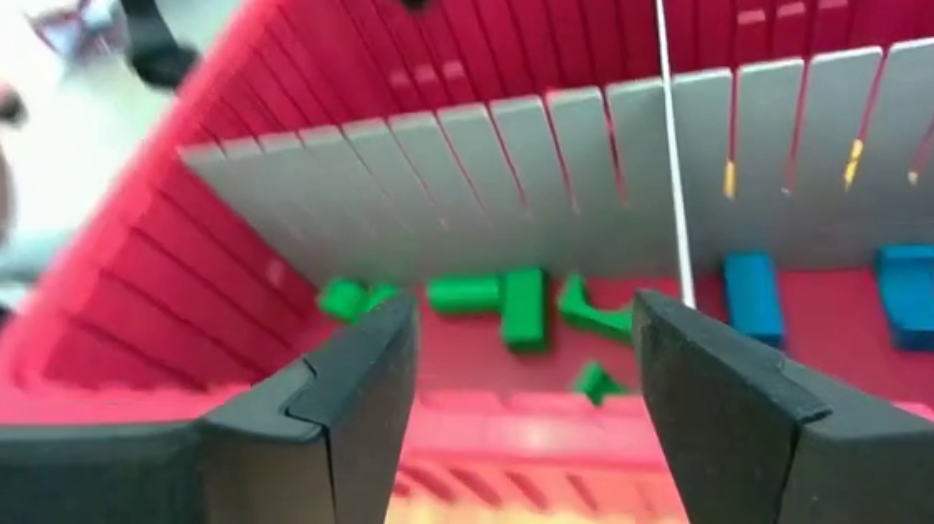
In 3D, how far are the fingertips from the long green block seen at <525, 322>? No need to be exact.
27 centimeters
